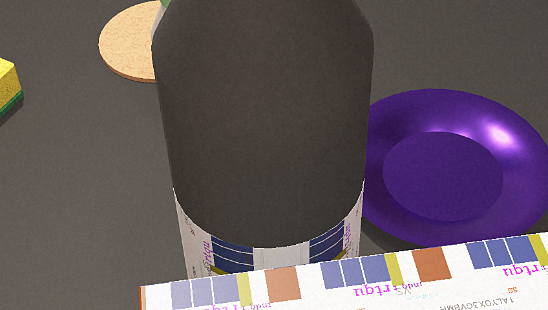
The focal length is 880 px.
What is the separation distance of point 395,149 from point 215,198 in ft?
0.926

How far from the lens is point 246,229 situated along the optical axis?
0.367 metres

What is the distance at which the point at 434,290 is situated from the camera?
29.6 centimetres

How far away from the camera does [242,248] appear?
1.240ft

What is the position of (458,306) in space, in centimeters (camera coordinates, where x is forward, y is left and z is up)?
(29.2, -6.1, -5.0)

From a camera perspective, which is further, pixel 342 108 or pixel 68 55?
pixel 68 55

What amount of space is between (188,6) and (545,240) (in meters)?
0.152

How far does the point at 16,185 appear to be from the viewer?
2.000 ft

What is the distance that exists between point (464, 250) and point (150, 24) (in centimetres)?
46.7

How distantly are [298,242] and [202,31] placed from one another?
108 mm

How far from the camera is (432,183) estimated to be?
23.48 inches

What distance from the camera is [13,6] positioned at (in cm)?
74.7

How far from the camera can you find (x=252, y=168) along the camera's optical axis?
33.8cm

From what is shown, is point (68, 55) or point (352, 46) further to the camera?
point (68, 55)

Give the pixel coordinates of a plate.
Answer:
(452, 168)

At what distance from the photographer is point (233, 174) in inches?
13.51

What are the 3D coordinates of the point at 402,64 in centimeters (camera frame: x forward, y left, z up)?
(68.6, -10.0, 7.1)

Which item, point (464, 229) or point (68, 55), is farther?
point (68, 55)
